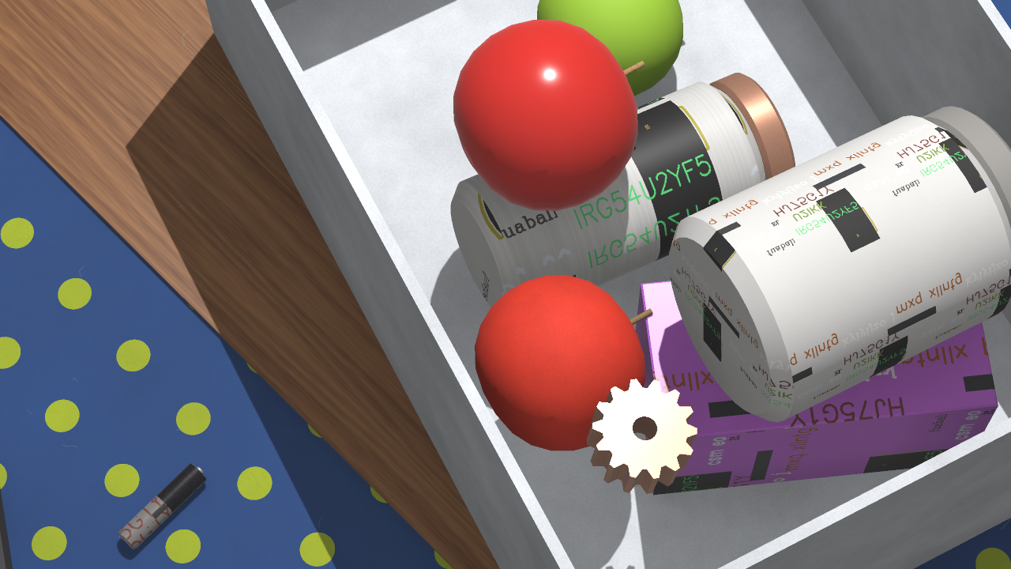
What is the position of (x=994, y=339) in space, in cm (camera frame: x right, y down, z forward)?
(21.9, 2.5, 106.5)

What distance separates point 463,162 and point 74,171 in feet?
0.59

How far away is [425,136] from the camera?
110.6 centimetres

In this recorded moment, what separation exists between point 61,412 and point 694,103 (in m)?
0.31

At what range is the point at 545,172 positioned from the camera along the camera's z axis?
0.96 m

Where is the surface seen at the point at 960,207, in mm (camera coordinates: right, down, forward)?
(174, -30, 910)

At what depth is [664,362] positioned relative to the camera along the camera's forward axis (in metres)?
0.98

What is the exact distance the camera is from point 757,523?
103.4 centimetres

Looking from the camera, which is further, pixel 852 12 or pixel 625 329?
pixel 852 12

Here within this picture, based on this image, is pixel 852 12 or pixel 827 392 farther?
pixel 852 12

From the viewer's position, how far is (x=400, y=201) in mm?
1094

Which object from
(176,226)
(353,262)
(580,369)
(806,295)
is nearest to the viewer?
(806,295)

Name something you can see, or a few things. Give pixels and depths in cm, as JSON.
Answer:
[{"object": "jar", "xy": [848, 261], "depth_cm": 89.6}]

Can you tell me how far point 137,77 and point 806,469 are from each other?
0.37 meters

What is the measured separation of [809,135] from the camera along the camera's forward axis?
43.47 inches

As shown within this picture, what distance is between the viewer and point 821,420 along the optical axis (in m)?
0.97

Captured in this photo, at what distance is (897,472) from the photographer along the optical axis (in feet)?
3.42

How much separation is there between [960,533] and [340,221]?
11.62 inches
